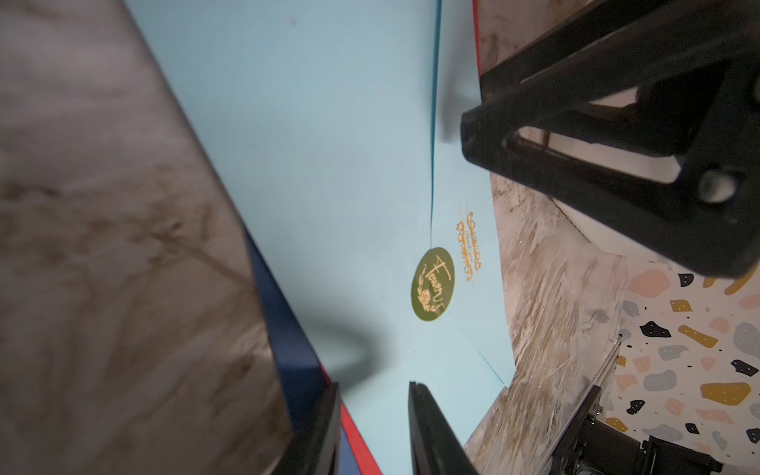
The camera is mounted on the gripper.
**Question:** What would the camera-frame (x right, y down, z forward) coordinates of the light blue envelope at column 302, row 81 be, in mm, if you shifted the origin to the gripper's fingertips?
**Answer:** (-19, -90, -27)

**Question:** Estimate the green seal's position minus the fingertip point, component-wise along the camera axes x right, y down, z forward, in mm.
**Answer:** (26, -38, 24)

